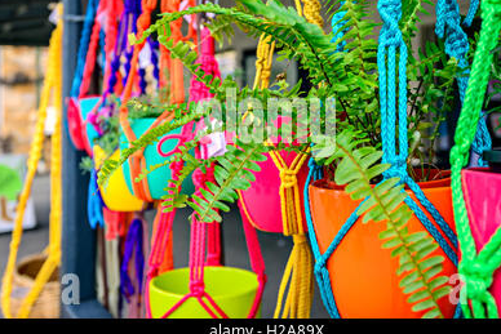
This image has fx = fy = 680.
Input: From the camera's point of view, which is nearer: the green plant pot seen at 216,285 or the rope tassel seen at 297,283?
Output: the rope tassel
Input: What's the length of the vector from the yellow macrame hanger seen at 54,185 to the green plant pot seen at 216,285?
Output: approximately 29 inches
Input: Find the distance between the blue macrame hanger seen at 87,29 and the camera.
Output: approximately 54 inches
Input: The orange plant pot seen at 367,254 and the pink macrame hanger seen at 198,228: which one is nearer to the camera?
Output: the orange plant pot
